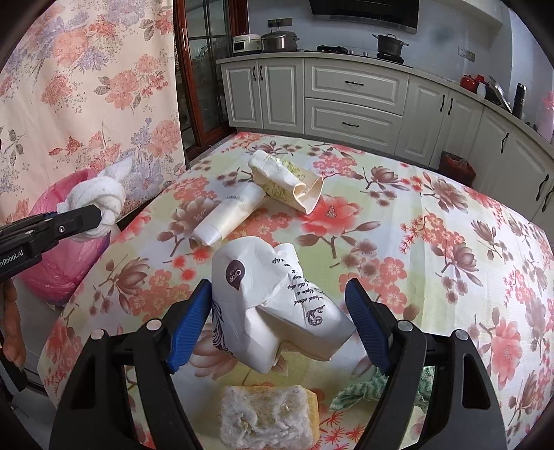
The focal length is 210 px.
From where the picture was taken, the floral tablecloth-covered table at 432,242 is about 21 cm away.
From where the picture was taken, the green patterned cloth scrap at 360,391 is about 11 cm away.
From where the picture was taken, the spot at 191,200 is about 29 cm away.
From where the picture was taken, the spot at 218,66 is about 150 cm away.
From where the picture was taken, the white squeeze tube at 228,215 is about 22 cm away.
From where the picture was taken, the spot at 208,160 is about 36 cm away.
